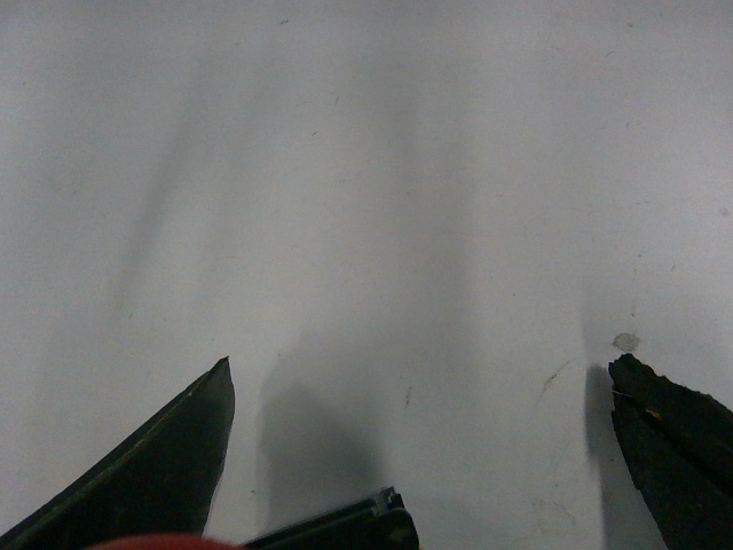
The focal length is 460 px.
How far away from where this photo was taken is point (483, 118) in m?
0.13

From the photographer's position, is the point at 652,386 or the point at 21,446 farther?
the point at 21,446

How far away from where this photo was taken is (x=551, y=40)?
0.13m

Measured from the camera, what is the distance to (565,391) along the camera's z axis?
0.10 meters

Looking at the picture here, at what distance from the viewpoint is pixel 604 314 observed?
0.346ft

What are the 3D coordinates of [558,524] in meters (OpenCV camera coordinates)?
(0.036, 0.048, 0.092)

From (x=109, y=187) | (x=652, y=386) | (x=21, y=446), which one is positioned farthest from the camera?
(x=109, y=187)

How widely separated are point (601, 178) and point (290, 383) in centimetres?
9.3

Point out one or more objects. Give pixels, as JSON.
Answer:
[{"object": "red button", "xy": [148, 543]}]

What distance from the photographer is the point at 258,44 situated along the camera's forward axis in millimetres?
145

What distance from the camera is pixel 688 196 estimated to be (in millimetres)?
113

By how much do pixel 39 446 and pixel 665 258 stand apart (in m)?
0.15

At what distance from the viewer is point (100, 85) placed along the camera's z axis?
148mm

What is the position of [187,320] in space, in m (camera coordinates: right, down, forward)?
(-0.048, 0.009, 0.116)

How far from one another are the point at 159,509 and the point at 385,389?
50 millimetres

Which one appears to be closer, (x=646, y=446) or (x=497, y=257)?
(x=646, y=446)

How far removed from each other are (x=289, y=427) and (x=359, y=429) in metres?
0.02

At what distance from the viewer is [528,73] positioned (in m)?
0.13
